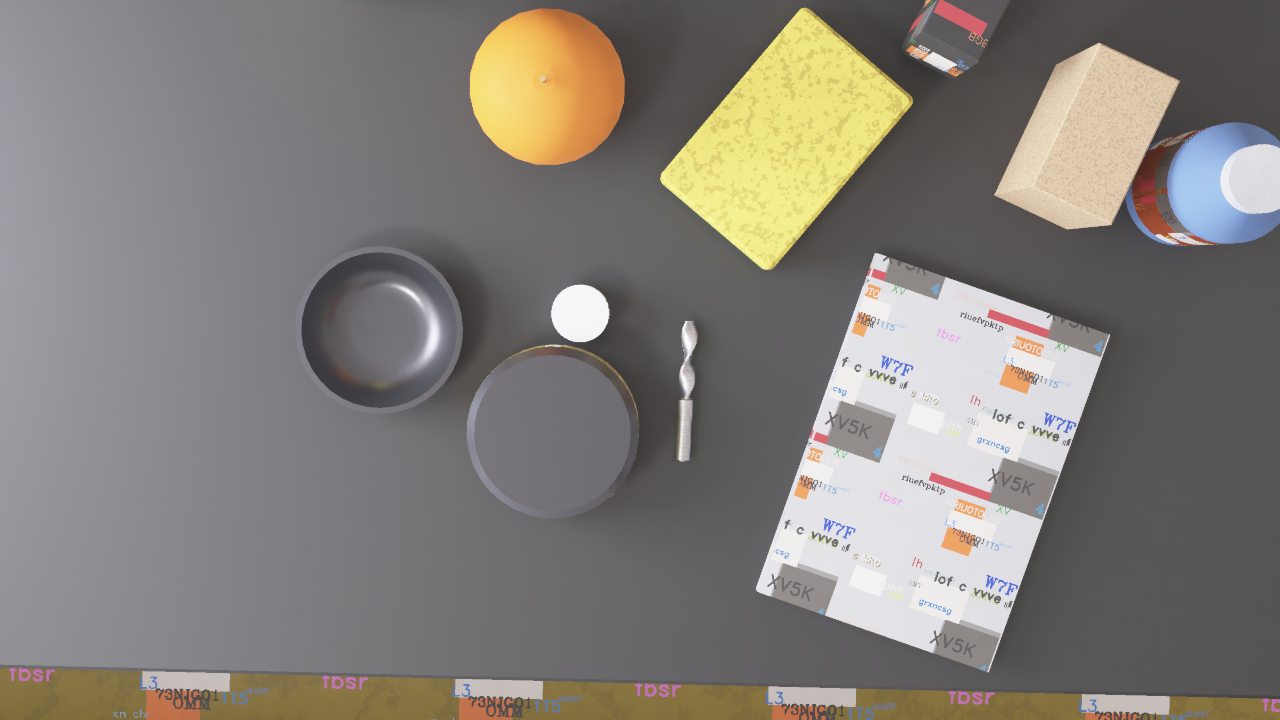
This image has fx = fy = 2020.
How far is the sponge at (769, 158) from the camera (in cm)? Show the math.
Real size ~ 11.1 cm
Opposite edges: (712, 226), (859, 52)
Size in pixels = sqrt((859 - 712)**2 + (226 - 52)**2) = 228 px
Distance = focal length * real size / size in pixels = 2020 * 11.1 / 228 = 98.3 cm
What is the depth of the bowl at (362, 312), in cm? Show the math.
Real size ~ 8.3 cm
Opposite edges: (320, 270), (438, 388)
Size in pixels = sqrt((438 - 320)**2 + (388 - 270)**2) = 167 px
Distance = focal length * real size / size in pixels = 2020 * 8.3 / 167 = 100.4 cm
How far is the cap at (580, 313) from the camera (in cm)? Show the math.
Real size ~ 2.8 cm
Opposite edges: (580, 285), (580, 341)
Size in pixels = 341 - 285 = 56 px
Distance = focal length * real size / size in pixels = 2020 * 2.8 / 56 = 101.0 cm
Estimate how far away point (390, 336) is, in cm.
102.1
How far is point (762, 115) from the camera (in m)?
0.991
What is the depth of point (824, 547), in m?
1.017
